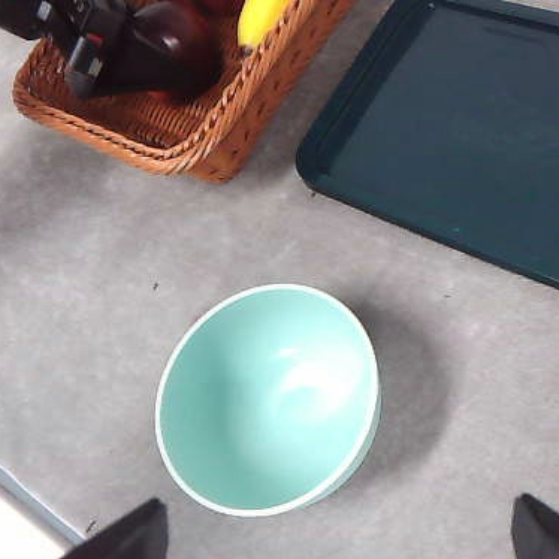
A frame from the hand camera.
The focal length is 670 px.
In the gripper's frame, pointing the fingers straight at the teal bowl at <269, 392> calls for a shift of 4 cm to the left and 9 cm down.
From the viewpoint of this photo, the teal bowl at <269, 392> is 39 cm away.
